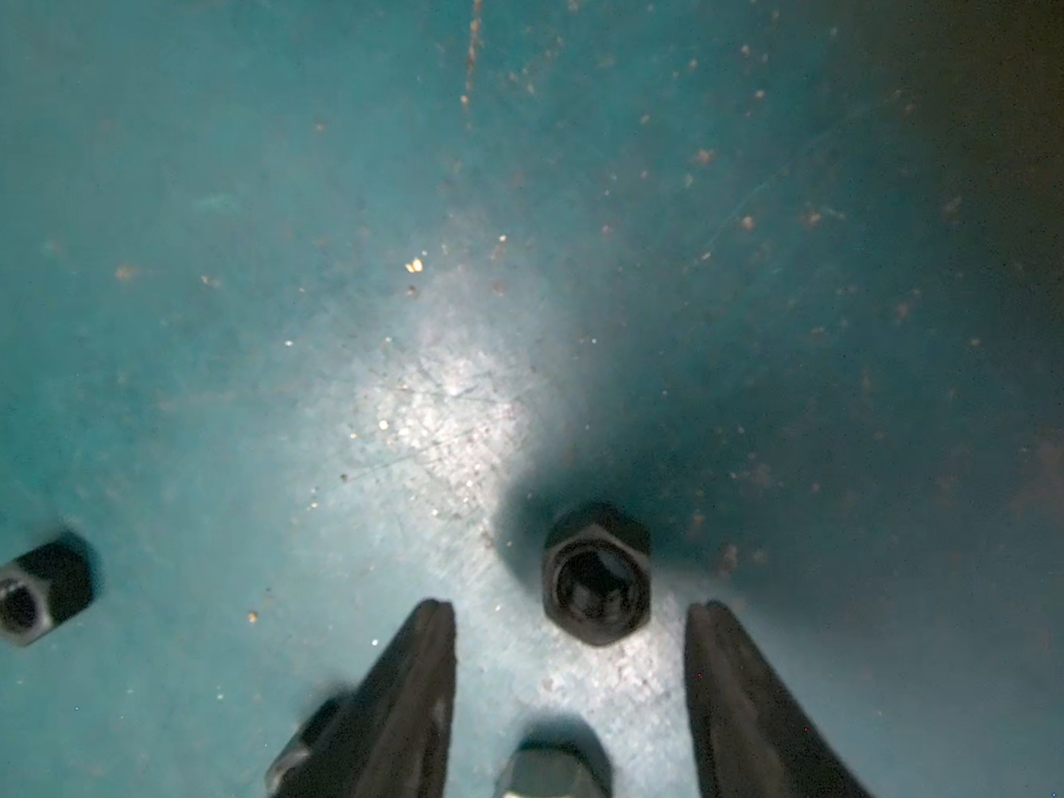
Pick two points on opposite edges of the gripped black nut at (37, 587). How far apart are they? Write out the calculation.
True size ≈ 1.7 cm
Endpoints: (19, 557), (59, 623)
Size in pixels = sqrt((59 - 19)^2 + (623 - 557)^2) = 77 px
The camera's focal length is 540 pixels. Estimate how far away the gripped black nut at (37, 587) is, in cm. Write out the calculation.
Depth = focal length * true size / size in pixels = 540 * 1.7 / 77 = 11.9 cm
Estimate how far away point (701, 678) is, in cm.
8.5
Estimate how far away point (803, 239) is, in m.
0.10
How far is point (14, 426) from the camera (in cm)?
13.0
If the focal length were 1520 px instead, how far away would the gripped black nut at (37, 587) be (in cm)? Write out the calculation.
Depth = focal length * true size / size in pixels = 1520 * 1.7 / 77 = 33.6 cm
